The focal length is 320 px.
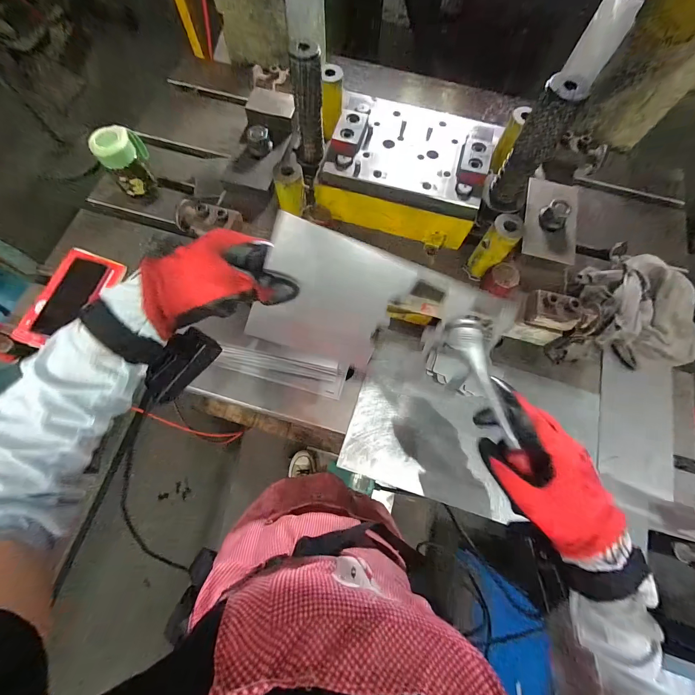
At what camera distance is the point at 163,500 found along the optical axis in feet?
4.484

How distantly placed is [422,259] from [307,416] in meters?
0.323

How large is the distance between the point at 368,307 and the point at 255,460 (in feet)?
3.794

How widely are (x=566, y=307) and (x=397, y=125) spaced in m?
0.355

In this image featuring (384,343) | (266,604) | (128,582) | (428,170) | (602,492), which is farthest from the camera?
(128,582)

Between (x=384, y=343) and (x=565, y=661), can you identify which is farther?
(x=384, y=343)

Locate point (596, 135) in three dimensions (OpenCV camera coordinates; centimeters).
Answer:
(58.3, -49.6, 74.6)

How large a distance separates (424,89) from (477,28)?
0.838 metres

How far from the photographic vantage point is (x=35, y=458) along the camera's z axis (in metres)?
0.227

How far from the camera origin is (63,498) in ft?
0.824

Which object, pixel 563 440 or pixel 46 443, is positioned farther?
pixel 563 440

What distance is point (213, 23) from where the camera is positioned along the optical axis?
917mm

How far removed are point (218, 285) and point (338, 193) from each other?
0.979 feet

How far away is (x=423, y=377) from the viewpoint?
56.4 centimetres

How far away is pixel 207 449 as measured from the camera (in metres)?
1.514

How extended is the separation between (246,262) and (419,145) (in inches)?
13.72

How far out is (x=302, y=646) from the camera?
182 millimetres

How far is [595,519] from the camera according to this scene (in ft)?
0.842

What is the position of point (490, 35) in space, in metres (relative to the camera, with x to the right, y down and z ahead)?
(0.686, -1.490, 1.524)

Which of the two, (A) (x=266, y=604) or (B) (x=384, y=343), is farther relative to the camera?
(B) (x=384, y=343)

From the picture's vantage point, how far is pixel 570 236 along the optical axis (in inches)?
19.26

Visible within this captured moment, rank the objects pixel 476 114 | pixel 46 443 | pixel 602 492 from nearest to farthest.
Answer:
pixel 46 443
pixel 602 492
pixel 476 114

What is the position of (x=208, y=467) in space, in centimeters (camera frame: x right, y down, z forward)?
(-66.2, 57.1, 151.1)
